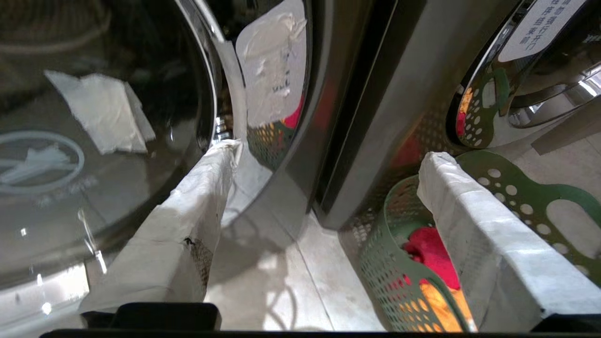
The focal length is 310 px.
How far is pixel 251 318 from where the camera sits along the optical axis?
2.177 feet
